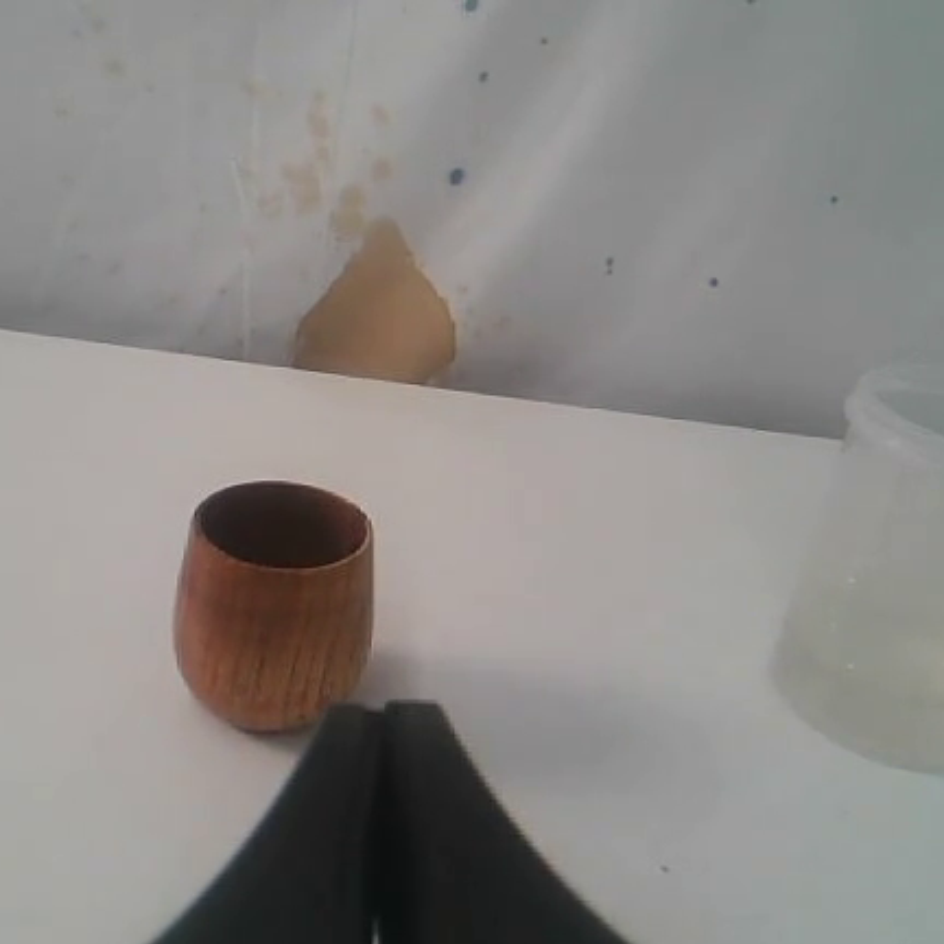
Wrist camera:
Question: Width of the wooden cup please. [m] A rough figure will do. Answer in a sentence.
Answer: The estimated width of the wooden cup is 0.07 m.

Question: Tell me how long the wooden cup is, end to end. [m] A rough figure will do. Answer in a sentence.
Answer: From one end to the other, the wooden cup is roughly 0.09 m.

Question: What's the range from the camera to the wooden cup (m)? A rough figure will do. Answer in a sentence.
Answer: As far as I can tell, the wooden cup is 0.35 m from the camera.

